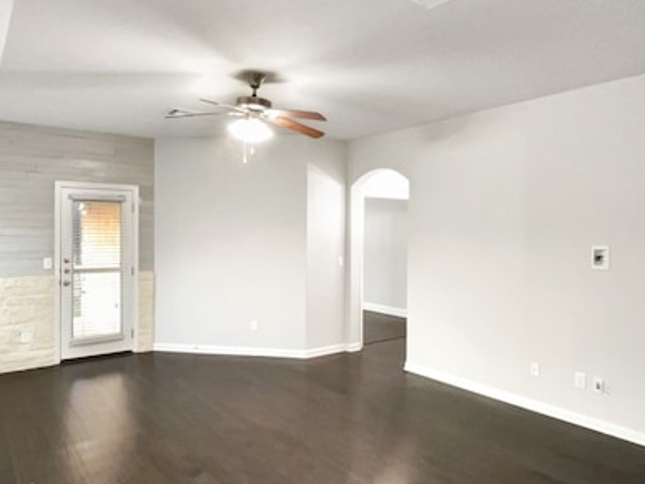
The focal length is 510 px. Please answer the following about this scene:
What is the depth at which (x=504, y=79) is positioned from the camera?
3898 mm

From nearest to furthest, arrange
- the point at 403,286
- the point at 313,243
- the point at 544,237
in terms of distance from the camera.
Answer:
the point at 544,237
the point at 313,243
the point at 403,286

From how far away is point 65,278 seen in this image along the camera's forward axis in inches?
222

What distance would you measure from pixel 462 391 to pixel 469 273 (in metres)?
1.15

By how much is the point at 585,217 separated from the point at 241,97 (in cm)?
291

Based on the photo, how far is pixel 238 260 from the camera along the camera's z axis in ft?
20.5

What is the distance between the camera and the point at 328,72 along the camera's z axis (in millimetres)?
3712

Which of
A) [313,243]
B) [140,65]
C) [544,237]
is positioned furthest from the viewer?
[313,243]

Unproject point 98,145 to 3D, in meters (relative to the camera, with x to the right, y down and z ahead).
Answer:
(-2.60, -1.10, 5.92)

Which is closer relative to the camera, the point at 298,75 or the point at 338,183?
the point at 298,75

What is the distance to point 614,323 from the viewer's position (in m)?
3.93

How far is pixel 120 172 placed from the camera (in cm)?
606

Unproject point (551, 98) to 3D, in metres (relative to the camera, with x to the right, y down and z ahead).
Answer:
(1.87, -1.16, 4.37)

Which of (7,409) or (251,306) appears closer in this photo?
(7,409)

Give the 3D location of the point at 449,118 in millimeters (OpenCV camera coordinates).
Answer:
(1239, -1190, 5178)

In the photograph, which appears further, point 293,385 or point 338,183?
point 338,183

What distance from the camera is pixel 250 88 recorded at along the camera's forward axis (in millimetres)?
4049

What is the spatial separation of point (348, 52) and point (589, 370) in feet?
10.00

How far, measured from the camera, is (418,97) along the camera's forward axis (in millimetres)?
4388

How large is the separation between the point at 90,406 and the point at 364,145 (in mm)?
4132

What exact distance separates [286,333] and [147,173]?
2.60 m

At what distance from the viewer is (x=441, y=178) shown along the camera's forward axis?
5298 millimetres

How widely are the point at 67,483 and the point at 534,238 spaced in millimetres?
3978
